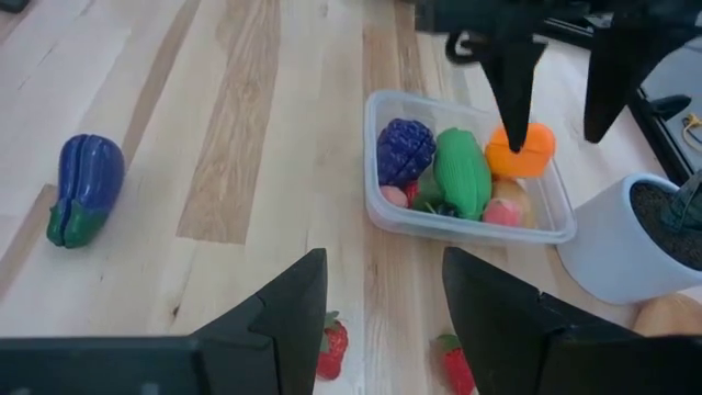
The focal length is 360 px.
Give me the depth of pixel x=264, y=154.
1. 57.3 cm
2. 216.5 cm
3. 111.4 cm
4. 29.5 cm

4

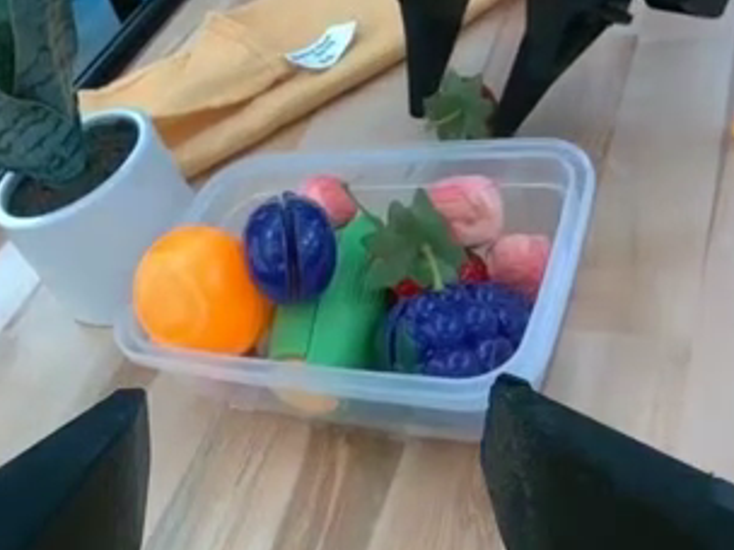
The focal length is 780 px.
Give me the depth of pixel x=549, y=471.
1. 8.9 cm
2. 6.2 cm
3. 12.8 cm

1

